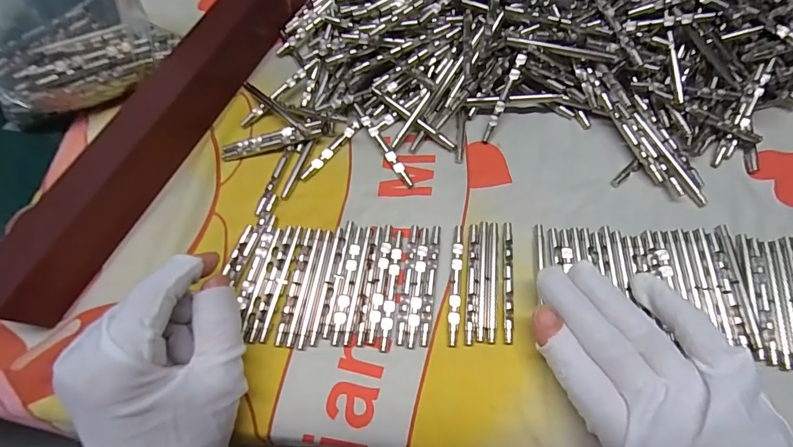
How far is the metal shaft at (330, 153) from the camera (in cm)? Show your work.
Endpoints: (359, 121), (300, 179)
Actual size: about 5.4 cm
Size in pixels = sqrt((359 - 300)^2 + (179 - 121)^2) = 83 px
Focal length: about 400 px
Depth = focal length * actual size / size in pixels = 400 * 5.4 / 83 = 26.0 cm
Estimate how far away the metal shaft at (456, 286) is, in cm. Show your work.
Endpoints: (458, 225), (451, 347)
Actual size: about 6.8 cm
Size in pixels = sqrt((458 - 451)^2 + (347 - 225)^2) = 122 px
Depth = focal length * actual size / size in pixels = 400 * 6.8 / 122 = 22.3 cm
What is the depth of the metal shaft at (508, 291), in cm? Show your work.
Endpoints: (507, 222), (509, 344)
Actual size: about 6.8 cm
Size in pixels = sqrt((509 - 507)^2 + (344 - 222)^2) = 122 px
Depth = focal length * actual size / size in pixels = 400 * 6.8 / 122 = 22.3 cm
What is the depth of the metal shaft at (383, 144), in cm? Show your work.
Endpoints: (354, 103), (411, 187)
Actual size: about 6.6 cm
Size in pixels = sqrt((411 - 354)^2 + (187 - 103)^2) = 102 px
Depth = focal length * actual size / size in pixels = 400 * 6.6 / 102 = 25.9 cm
